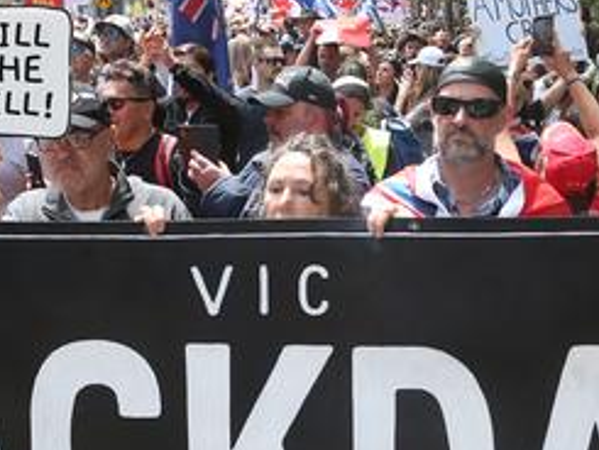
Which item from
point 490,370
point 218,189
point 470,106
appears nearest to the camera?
point 490,370

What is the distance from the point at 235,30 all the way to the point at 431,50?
23.8 feet

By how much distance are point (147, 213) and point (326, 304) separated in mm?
415

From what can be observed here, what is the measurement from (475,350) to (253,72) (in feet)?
28.4

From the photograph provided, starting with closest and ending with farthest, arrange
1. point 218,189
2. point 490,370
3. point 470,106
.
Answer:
1. point 490,370
2. point 470,106
3. point 218,189

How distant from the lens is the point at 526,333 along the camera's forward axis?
6.86 ft

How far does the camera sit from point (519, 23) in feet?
25.4

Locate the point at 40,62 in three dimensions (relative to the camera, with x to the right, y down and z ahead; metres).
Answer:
(-0.78, -0.49, 3.40)

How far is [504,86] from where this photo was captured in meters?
3.64

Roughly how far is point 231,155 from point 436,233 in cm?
435

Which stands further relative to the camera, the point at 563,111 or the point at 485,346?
the point at 563,111

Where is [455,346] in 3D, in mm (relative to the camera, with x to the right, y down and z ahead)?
(301, 233, 2111)

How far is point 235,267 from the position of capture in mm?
2170

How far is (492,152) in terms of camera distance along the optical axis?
358 centimetres

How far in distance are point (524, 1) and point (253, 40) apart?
4.66 metres

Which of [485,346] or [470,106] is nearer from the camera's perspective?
[485,346]

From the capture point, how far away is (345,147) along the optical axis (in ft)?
18.6

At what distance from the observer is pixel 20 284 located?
2237mm

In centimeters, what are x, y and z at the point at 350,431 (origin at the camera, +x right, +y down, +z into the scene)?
(10, 40, 213)

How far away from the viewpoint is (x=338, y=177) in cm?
313

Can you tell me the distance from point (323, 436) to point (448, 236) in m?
0.46

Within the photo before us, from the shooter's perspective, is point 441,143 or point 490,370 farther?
point 441,143

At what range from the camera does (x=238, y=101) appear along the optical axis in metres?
6.47
